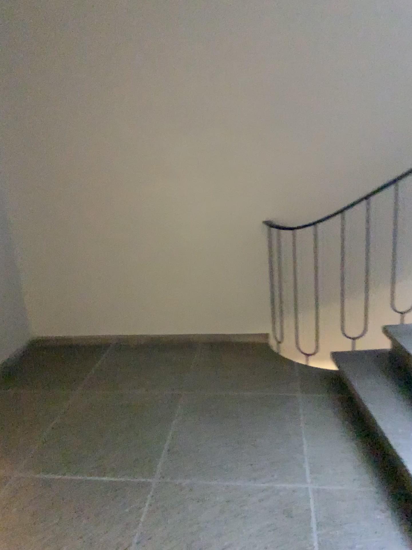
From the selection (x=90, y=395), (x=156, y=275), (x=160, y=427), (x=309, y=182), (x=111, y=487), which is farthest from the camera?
(x=156, y=275)

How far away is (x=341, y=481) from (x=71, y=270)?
7.58ft

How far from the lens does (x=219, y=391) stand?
2.71m

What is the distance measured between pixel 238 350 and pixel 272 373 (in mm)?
424

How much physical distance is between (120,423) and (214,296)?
117 centimetres

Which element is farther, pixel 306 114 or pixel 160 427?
pixel 306 114

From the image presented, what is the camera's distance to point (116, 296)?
337 cm

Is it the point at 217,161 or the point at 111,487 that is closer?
the point at 111,487

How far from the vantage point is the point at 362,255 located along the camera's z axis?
117 inches

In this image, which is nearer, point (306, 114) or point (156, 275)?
point (306, 114)

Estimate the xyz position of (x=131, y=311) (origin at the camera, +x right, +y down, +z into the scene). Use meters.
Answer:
(-0.55, 0.32, 3.38)

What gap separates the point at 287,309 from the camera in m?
3.23

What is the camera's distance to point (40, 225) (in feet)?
10.8

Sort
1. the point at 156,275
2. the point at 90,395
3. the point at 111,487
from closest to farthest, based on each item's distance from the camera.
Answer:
the point at 111,487 < the point at 90,395 < the point at 156,275

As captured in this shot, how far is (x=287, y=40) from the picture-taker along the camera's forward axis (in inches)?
109

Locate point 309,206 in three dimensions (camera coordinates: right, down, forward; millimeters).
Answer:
(692, -417, 3018)

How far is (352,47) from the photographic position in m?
2.72

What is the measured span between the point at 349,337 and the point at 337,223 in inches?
31.7

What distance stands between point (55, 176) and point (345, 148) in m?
1.97

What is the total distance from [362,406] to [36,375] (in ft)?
6.78

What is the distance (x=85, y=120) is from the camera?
10.00 feet

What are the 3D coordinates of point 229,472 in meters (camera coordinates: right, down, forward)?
(0.11, 0.91, 2.03)

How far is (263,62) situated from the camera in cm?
281
